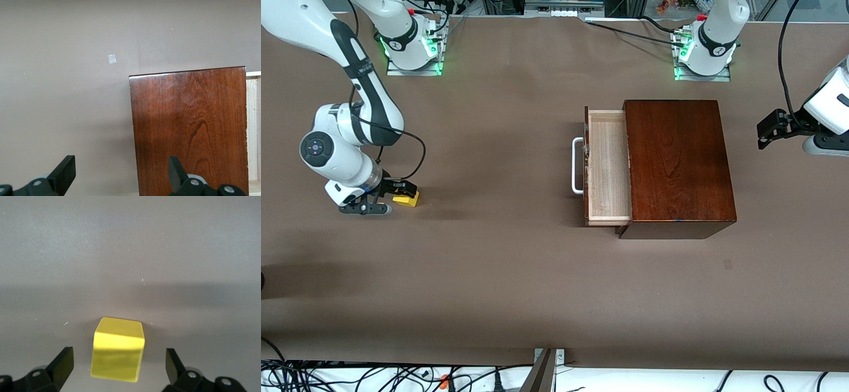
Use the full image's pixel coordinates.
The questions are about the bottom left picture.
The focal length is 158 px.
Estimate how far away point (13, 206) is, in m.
0.18
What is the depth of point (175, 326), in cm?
20.0
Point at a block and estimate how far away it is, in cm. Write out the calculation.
Pixel: (118, 349)
Edge pixels: (113, 380), (122, 319)
Size in the image = sqrt((122 - 113)^2 + (380 - 319)^2) = 62 px
Real size ≈ 6.7 cm
Distance = focal length * real size / size in the image = 158 * 6.7 / 62 = 17.1 cm
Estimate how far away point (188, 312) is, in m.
0.20
